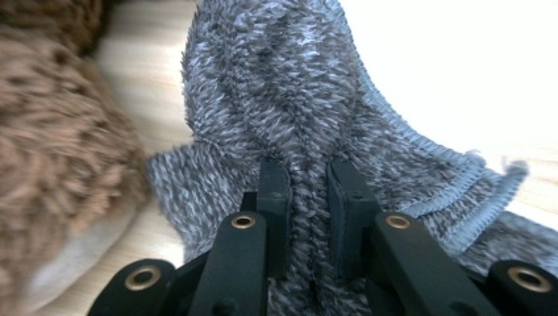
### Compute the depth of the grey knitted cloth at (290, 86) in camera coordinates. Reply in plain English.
Maybe 3 in.

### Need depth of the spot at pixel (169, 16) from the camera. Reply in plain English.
Roughly 6 in.

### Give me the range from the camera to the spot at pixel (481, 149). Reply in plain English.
About 5 in.

